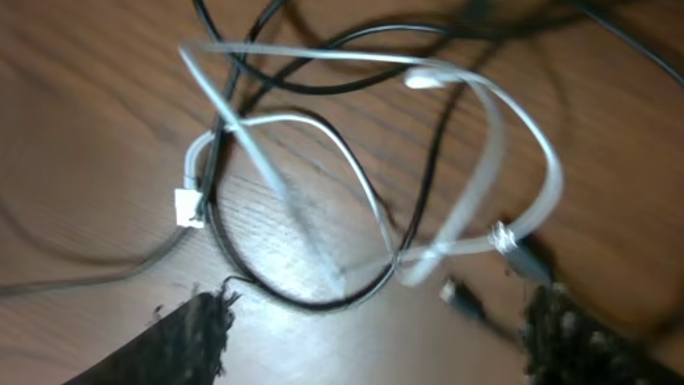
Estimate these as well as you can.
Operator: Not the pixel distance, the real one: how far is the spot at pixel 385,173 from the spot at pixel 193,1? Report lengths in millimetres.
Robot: 143
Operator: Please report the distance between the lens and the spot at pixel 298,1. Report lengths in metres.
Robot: 0.226
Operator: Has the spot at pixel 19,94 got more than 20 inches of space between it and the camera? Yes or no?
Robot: no
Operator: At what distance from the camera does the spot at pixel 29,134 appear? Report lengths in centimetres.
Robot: 27.2
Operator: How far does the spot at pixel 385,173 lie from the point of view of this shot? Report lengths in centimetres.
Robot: 24.3
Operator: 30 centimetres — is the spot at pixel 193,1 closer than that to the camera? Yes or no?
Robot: yes
